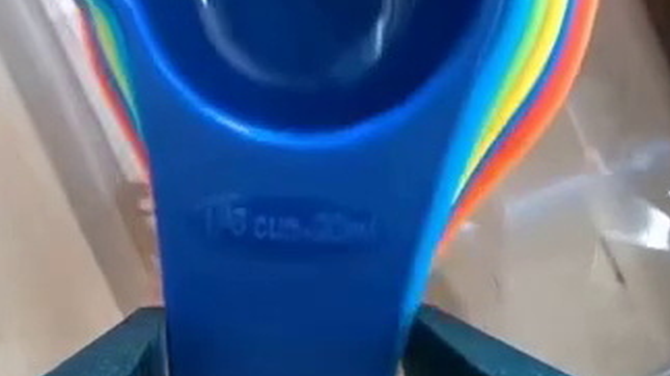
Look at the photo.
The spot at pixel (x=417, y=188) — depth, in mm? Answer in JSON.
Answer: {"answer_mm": 86}
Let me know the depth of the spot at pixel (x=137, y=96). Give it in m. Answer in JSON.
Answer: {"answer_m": 0.082}
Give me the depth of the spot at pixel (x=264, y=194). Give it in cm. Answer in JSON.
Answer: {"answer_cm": 8.6}
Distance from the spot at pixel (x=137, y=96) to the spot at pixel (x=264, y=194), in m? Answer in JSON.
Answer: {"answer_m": 0.020}
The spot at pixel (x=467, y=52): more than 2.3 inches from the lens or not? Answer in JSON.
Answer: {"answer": true}
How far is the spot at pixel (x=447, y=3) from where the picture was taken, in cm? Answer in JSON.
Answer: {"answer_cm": 8.3}
